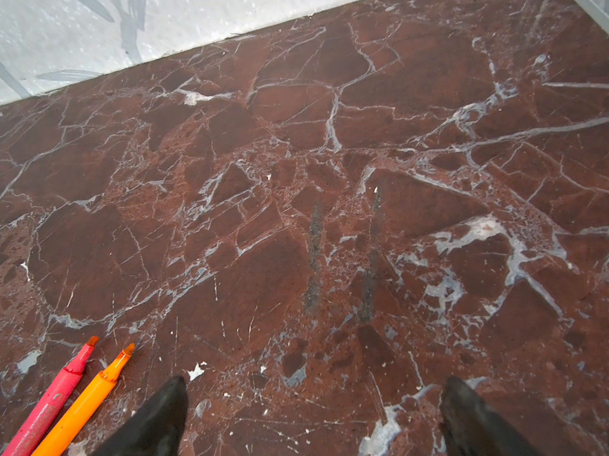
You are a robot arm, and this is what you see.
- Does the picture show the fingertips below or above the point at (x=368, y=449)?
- Above
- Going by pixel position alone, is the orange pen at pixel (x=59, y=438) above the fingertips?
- No
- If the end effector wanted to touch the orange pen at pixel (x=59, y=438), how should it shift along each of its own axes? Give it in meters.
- Left 0.175 meters, down 0.129 meters and forward 0.059 meters
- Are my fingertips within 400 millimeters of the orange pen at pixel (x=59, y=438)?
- Yes
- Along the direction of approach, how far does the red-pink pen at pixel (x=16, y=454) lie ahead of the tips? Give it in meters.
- 0.055 meters
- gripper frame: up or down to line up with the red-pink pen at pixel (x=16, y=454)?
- Down
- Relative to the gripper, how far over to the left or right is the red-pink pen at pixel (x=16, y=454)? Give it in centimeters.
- Left 20.6 centimeters
